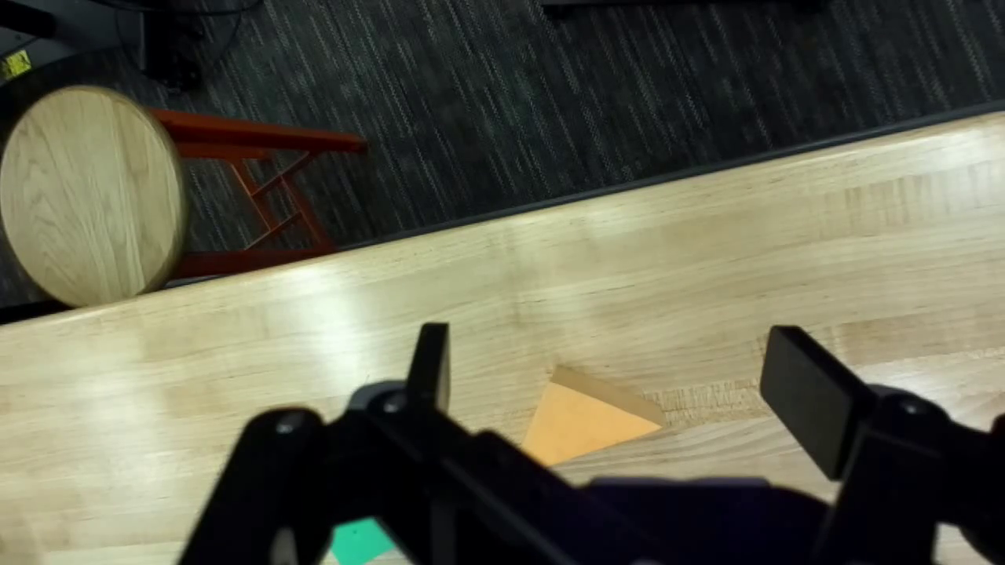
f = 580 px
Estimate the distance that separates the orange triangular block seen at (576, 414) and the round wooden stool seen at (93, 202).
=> 82.6 centimeters
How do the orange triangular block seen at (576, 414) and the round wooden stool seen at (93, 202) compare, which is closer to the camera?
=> the orange triangular block
